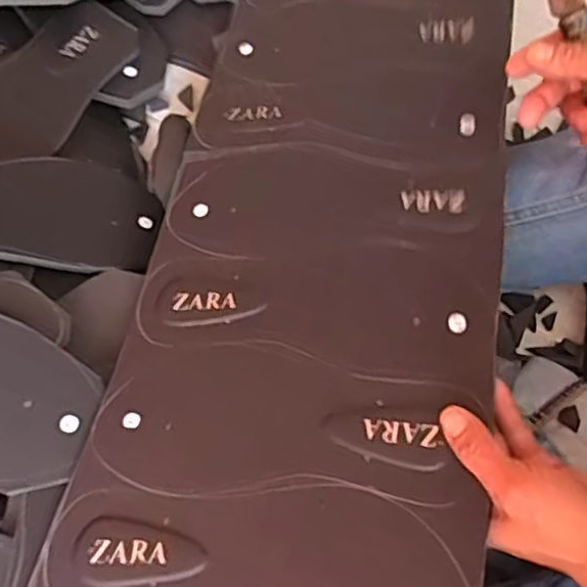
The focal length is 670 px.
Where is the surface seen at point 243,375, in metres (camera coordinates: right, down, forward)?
(-0.030, 0.054, 0.443)

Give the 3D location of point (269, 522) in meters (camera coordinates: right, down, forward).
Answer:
(-0.012, 0.133, 0.391)

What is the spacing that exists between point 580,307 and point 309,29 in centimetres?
33.9

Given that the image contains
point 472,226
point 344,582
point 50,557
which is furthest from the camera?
point 472,226

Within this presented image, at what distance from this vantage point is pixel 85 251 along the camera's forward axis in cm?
52.3

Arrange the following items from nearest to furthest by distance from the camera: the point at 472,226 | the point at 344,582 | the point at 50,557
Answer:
the point at 344,582 → the point at 50,557 → the point at 472,226

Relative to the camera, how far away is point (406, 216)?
476 millimetres

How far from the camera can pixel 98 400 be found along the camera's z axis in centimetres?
46.0

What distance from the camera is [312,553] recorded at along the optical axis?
0.375 m

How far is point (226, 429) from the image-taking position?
0.428 m

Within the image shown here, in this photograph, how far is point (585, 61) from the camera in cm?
38.7

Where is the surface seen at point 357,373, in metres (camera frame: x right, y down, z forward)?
(0.042, 0.050, 0.421)

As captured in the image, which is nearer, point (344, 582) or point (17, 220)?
point (344, 582)

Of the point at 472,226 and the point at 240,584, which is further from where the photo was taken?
the point at 472,226

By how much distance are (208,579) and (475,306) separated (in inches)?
8.99

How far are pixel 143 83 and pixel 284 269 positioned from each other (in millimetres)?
279

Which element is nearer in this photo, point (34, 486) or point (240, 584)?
point (240, 584)

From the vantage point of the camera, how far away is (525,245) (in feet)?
1.643

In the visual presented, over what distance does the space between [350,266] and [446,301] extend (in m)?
0.075

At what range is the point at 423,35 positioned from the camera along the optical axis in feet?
1.792

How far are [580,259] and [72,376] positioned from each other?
377mm

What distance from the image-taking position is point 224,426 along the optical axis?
0.428 metres

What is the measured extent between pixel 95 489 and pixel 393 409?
19.0 cm
